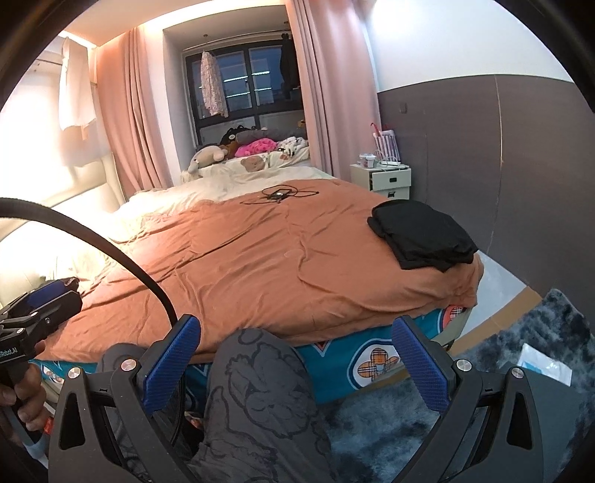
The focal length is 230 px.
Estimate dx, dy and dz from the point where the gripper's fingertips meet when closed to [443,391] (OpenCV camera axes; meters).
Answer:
(0.054, 0.016, -0.068)

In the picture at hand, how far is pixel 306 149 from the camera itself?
1.848 meters

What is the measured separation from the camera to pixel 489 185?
1012 mm

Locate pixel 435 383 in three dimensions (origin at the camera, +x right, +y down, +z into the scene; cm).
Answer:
(5.5, 5.3, 6.8)

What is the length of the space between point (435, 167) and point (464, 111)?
19.85 inches

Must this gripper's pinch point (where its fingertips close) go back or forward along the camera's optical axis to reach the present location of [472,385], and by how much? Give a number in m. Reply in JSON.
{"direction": "back", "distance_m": 0.074}

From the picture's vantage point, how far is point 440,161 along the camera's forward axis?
1336 mm

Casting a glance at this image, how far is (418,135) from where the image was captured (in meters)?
1.430

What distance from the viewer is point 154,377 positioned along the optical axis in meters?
0.068

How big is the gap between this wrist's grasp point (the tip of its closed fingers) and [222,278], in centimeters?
31.0

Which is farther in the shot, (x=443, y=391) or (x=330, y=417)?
(x=330, y=417)

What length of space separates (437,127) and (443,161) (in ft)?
0.811

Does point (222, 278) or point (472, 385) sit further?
point (222, 278)

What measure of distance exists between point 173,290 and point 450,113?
67.77 inches

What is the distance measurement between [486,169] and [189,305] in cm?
158.6

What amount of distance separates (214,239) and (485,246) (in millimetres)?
1565

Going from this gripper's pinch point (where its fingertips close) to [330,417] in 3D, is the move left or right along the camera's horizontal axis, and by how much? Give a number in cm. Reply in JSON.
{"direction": "right", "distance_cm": 9.5}

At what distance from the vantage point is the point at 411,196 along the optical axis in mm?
1733

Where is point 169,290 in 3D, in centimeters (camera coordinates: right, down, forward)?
(-23.6, 7.8, 38.8)

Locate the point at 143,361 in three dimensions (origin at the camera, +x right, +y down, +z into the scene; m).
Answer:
(-0.062, 0.046, 0.072)

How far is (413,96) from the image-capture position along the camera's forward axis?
1.302m

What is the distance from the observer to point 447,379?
62 millimetres

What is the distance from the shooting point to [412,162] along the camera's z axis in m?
1.594

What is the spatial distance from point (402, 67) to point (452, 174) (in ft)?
3.064
